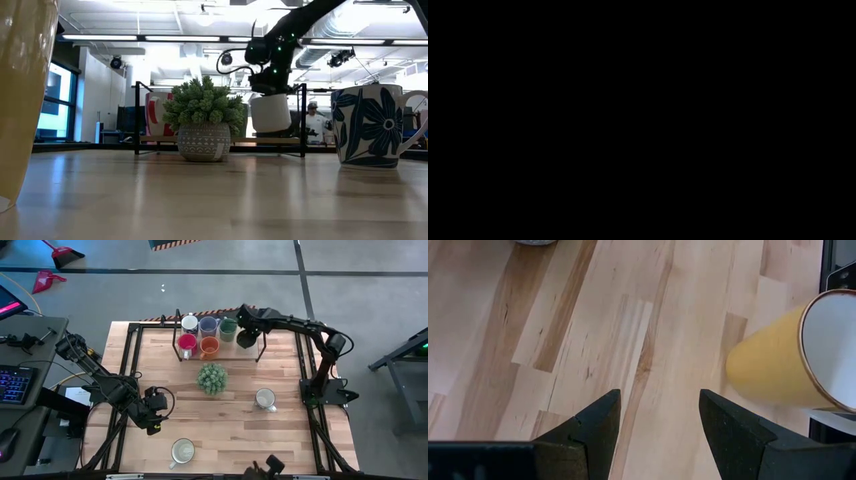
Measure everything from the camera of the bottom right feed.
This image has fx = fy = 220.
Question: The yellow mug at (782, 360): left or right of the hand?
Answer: right

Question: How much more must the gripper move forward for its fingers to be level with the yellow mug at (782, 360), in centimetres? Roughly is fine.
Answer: 6

